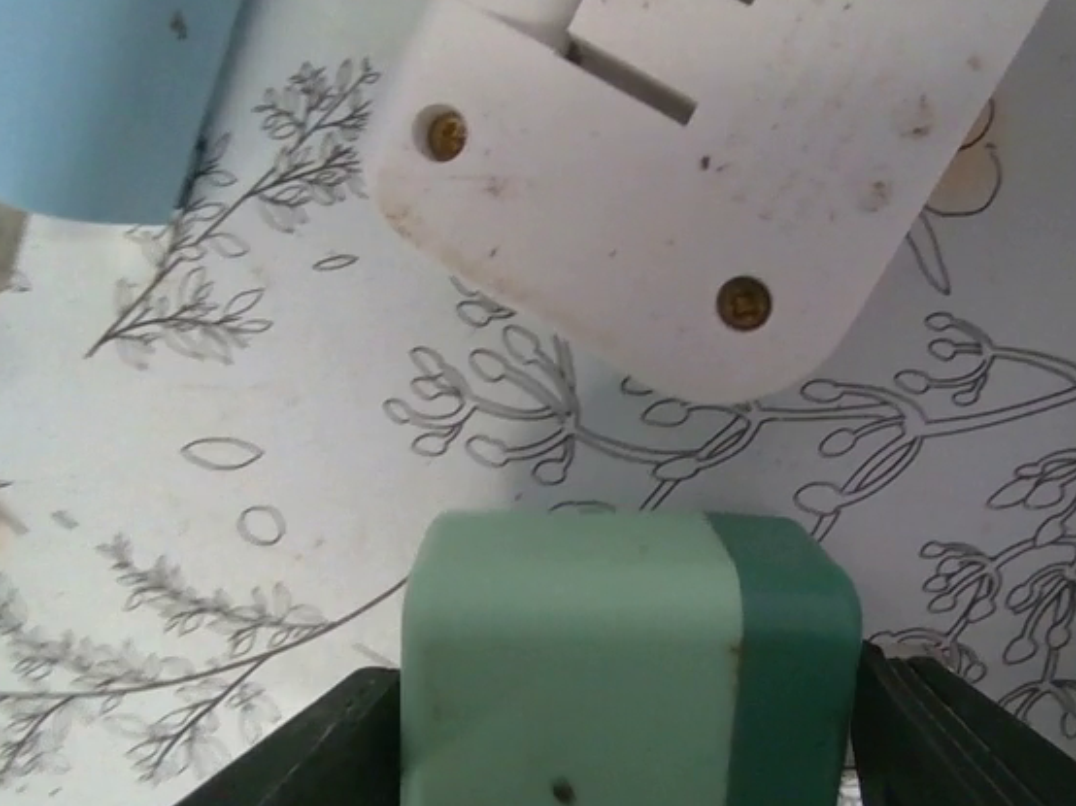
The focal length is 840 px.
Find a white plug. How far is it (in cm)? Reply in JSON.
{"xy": [719, 138], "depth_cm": 8.2}
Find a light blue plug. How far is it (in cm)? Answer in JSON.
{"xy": [22, 61], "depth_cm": 8.1}
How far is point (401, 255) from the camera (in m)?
0.105
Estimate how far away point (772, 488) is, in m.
0.105
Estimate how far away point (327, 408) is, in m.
0.111
